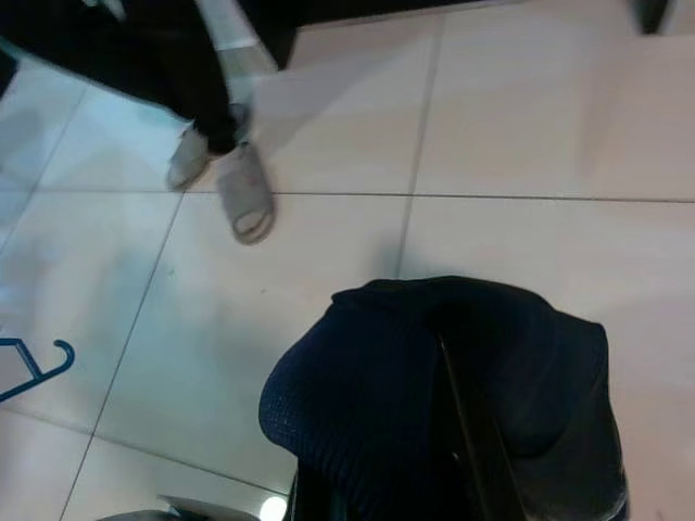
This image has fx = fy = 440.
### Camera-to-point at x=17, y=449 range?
About 924 millimeters

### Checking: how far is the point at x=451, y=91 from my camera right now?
About 887 millimeters

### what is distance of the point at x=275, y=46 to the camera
About 1028 millimeters

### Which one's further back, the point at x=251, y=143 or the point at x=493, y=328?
The point at x=251, y=143

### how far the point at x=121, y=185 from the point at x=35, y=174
About 364 millimeters

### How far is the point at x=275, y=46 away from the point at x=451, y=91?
About 435 millimeters

